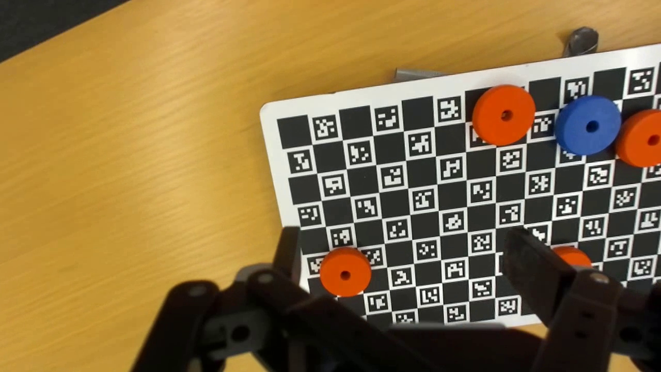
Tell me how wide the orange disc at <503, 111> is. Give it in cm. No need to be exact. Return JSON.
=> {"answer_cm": 4}
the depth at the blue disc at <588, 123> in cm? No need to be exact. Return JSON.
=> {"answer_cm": 24}
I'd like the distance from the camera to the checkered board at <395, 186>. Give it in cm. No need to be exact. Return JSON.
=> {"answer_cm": 26}
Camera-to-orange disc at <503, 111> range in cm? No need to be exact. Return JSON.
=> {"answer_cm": 24}
